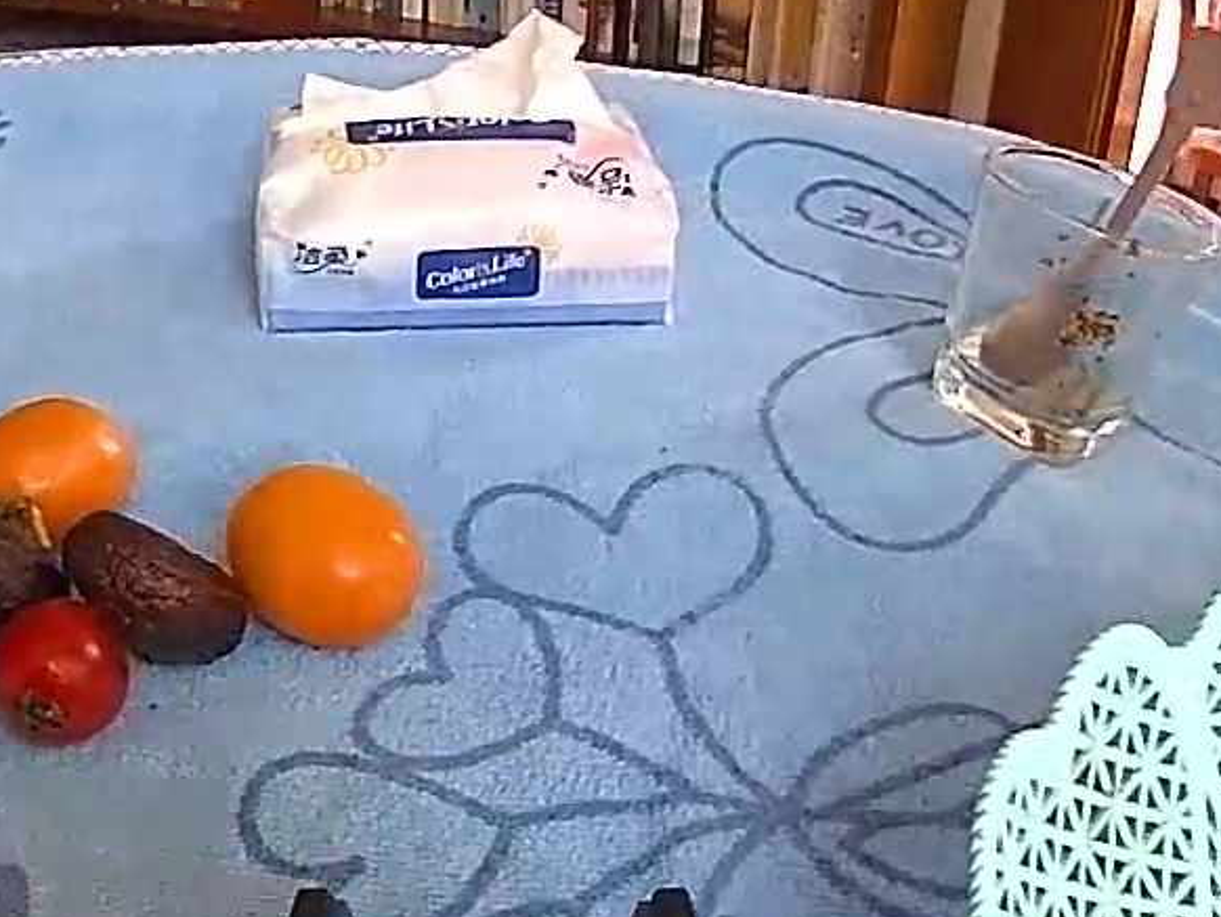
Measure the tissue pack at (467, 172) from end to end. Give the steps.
Physical size ≈ 12.2 cm
Edges: (260, 180), (658, 166)
Size in the image = sqrt((658 - 260)^2 + (180 - 166)^2) = 398 px
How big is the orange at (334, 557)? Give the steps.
Physical size ≈ 4.1 cm
Edges: (227, 557), (420, 557)
Size in the image = 420 - 227 = 193 px
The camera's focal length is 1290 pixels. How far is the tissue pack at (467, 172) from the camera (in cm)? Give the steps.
Depth = focal length * physical size / size in the image = 1290 * 12.2 / 398 = 39.5 cm
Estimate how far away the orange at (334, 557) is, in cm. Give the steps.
Depth = focal length * physical size / size in the image = 1290 * 4.1 / 193 = 27.4 cm
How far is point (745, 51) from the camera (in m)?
1.241
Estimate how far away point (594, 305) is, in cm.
38.5
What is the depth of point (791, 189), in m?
0.467
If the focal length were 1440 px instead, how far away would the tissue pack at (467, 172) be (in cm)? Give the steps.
Depth = focal length * physical size / size in the image = 1440 * 12.2 / 398 = 44.1 cm
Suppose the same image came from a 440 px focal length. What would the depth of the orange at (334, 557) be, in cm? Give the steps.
Depth = focal length * physical size / size in the image = 440 * 4.1 / 193 = 9.3 cm
